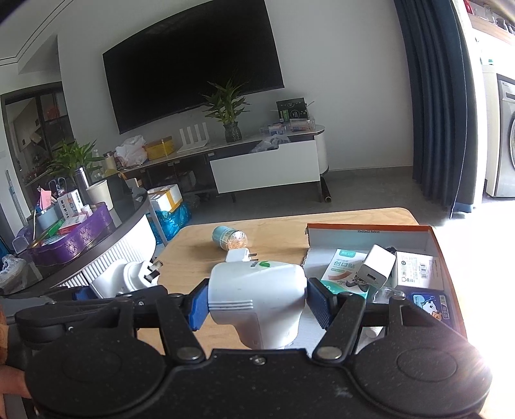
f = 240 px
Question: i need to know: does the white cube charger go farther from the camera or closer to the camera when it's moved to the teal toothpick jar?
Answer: Farther.

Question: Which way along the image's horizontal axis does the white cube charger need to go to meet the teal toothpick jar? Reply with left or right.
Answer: Left.

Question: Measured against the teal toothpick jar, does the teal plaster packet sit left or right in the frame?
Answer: Right.

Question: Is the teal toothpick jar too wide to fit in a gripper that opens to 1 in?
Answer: Yes.

